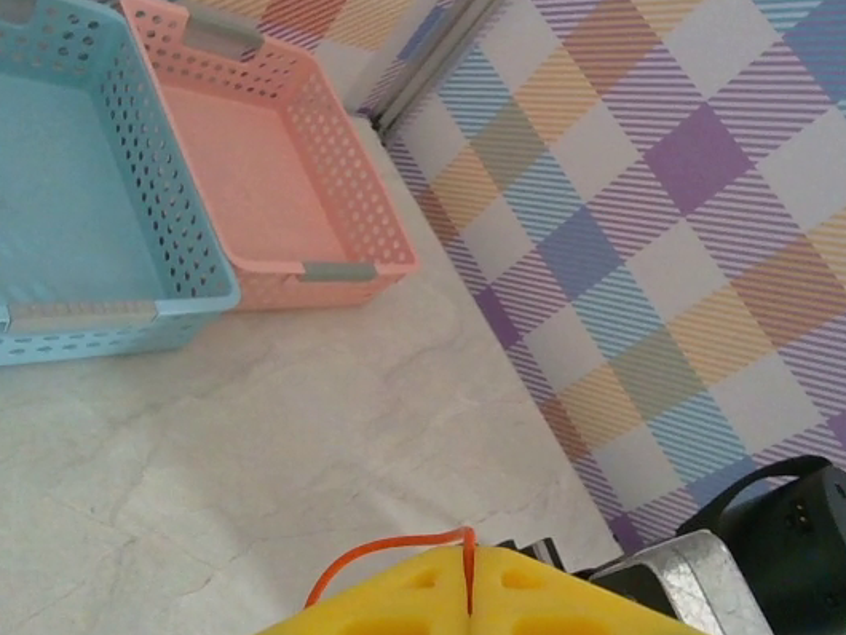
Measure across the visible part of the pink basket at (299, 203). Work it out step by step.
Physical size ≈ 29.6 cm
Opposite edges: (226, 23), (335, 305)
Size in pixels = √((335 − 226)² + (305 − 23)²) = 302 px
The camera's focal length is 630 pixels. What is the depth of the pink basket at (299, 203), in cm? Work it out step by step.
Depth = focal length × physical size / size in pixels = 630 × 29.6 / 302 = 61.7 cm
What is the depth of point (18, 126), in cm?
48.7
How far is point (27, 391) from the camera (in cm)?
39.8
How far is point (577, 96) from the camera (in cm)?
75.5
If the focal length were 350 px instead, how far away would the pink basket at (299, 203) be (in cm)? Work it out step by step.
Depth = focal length × physical size / size in pixels = 350 × 29.6 / 302 = 34.3 cm
